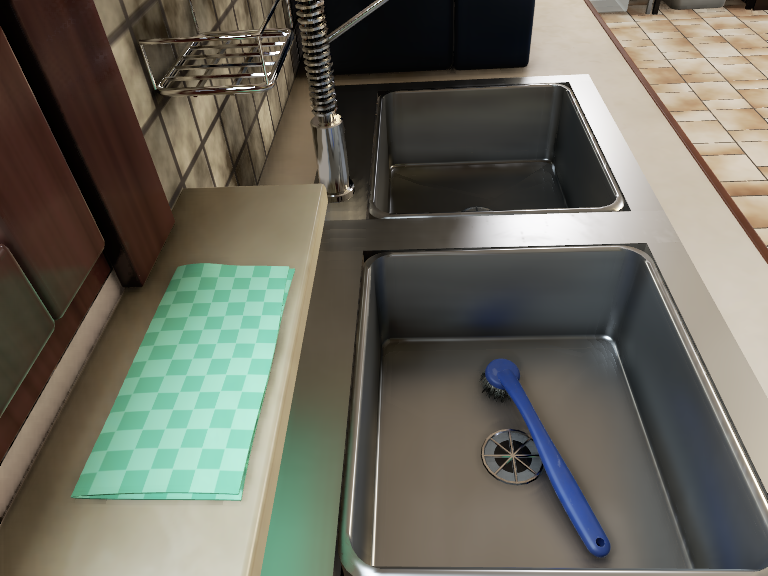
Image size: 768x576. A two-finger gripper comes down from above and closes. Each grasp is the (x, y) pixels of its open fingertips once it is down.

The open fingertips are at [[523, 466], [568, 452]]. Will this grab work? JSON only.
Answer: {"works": true}

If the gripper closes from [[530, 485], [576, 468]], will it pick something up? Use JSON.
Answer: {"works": false, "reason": "off_balance"}

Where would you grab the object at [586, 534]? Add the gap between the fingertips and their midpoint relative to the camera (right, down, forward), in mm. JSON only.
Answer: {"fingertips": [[526, 459], [558, 447]], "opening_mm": 41, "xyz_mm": [177, 186, 656]}

